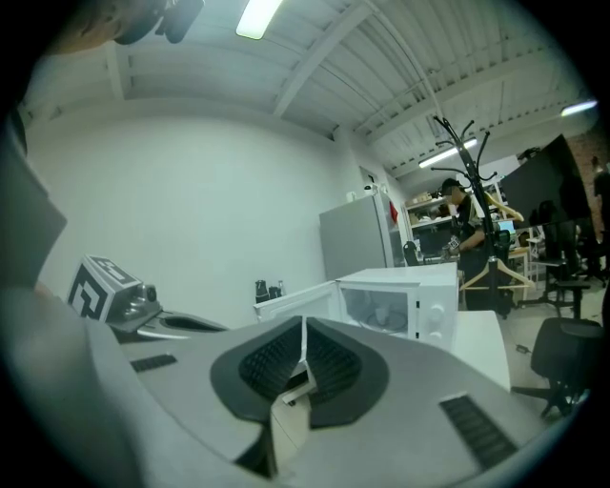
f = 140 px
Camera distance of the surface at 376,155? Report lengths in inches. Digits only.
81.1
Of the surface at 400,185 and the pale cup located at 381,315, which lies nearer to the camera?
pale cup located at 381,315
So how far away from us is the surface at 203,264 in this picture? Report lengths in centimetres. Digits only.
77.8
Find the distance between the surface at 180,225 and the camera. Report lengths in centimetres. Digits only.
73.1
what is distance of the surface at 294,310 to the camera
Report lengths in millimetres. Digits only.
449
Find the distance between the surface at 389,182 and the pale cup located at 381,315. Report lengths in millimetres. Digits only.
3152
